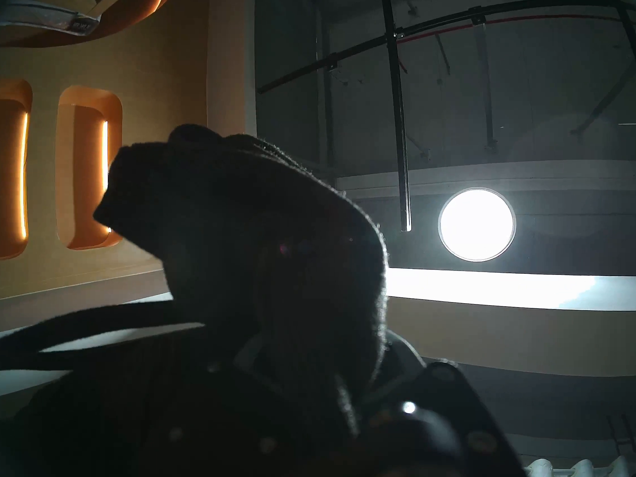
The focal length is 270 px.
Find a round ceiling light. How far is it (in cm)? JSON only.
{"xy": [477, 221], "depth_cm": 156.2}
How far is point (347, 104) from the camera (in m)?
3.524
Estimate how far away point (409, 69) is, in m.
3.203
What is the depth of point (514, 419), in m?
2.914
